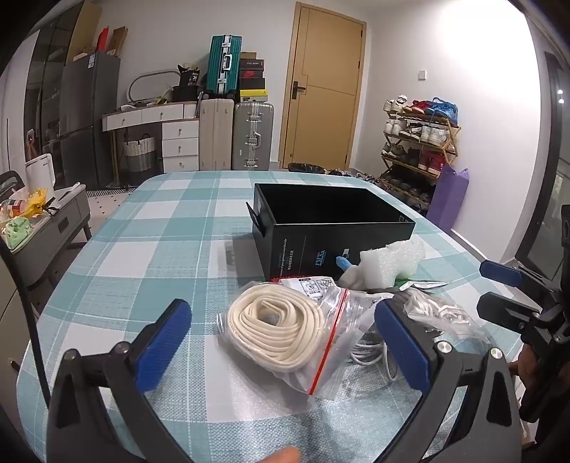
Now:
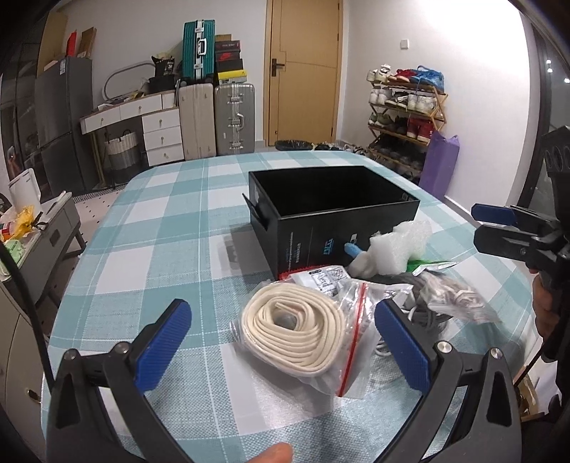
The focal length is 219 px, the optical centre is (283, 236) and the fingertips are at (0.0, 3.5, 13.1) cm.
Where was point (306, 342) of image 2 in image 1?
[285, 337]
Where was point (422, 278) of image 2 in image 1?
[408, 293]
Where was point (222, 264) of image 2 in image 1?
[220, 266]
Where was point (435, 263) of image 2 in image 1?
[424, 281]
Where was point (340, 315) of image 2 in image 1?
[319, 315]
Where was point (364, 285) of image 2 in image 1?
[346, 291]
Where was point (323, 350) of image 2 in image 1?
[299, 346]
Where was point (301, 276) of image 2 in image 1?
[291, 281]
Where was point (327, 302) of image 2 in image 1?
[309, 303]
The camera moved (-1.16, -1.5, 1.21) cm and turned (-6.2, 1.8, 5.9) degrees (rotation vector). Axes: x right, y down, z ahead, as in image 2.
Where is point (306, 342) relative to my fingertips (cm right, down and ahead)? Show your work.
Match in image 1: (285, 337)
Lens distortion: small
With the camera's turn undone = (285, 337) rotated by (6.2, -1.8, -5.9) degrees = (287, 309)
Parallax in y = 309 - 342 = -33 px
Pixels from centre = 309 - 236 = 73 px
Depth = (focal length · move down - pixels from centre · move ahead) / parallax = (219 · (-1.5) - 73 · 1.21) / (-33) = (-328.5 - 88.33) / (-33) = -416.83 / (-33) = 12.6 cm
Right of the camera ≈ 1.4 cm
Down from the camera ≈ 6.6 cm
Offset = (right, down, depth) - fingertips = (1.4, 6.6, 12.6) - (0.0, 3.5, 13.1) = (1.4, 3.1, -0.5) cm
Between the fingers? no
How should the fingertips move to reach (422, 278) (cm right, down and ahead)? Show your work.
Match in image 1: (408, 293)
Lens distortion: large, but it has little effect on this depth
With the camera's turn undone = (408, 293) rotated by (6.2, -1.8, -5.9) degrees = (401, 255)
Parallax in y = 255 - 278 = -23 px
Pixels from centre = 255 - 236 = 19 px
Depth = (focal length · move down - pixels from centre · move ahead) / parallax = (219 · (-1.5) - 19 · 1.21) / (-23) = (-328.5 - 22.99) / (-23) = -351.49 / (-23) = 15.3 cm
Right of the camera ≈ 11.5 cm
Down from the camera ≈ 3.4 cm
Offset = (right, down, depth) - fingertips = (11.5, 3.4, 15.3) - (0.0, 3.5, 13.1) = (11.5, -0.1, 2.2) cm
Between the fingers? no
